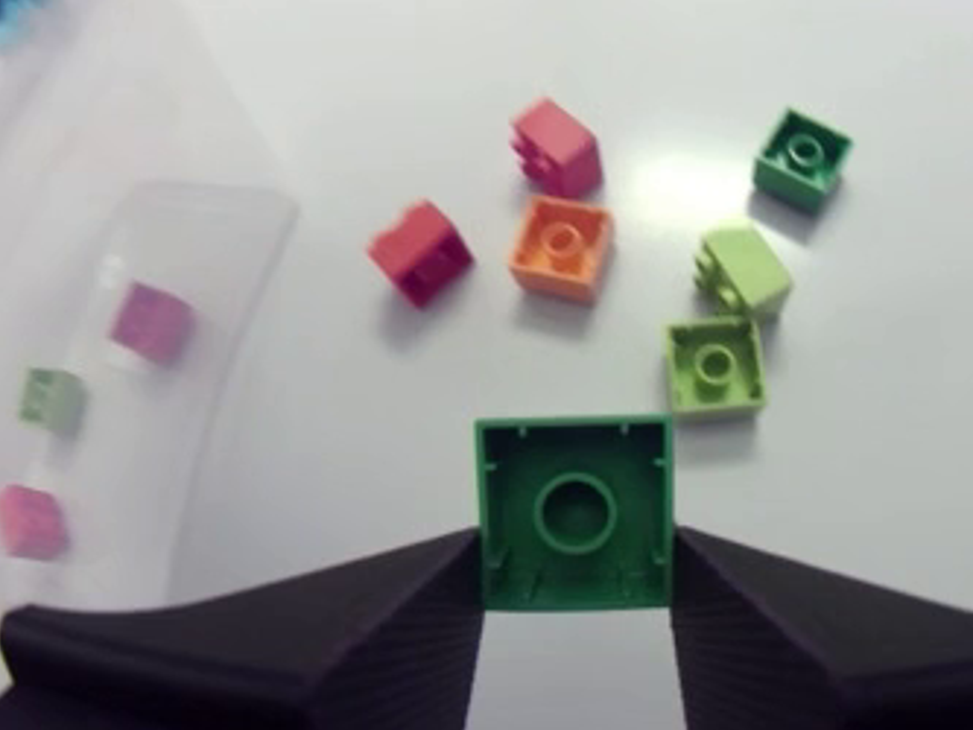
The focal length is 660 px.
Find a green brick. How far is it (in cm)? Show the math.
Location: (574, 471)
Opposite edges: (573, 418), (578, 608)
Size in pixels = √((578 - 573)² + (608 - 418)²) = 190 px
True size ≈ 3.3 cm
Depth = focal length · true size / size in pixels = 660 · 3.3 / 190 = 11.5 cm
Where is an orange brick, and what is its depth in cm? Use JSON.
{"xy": [559, 255], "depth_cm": 24.1}
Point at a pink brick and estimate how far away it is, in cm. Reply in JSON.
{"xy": [27, 509], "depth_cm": 15.5}
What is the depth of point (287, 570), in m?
0.240
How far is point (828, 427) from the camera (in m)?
0.230
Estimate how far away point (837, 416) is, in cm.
23.1
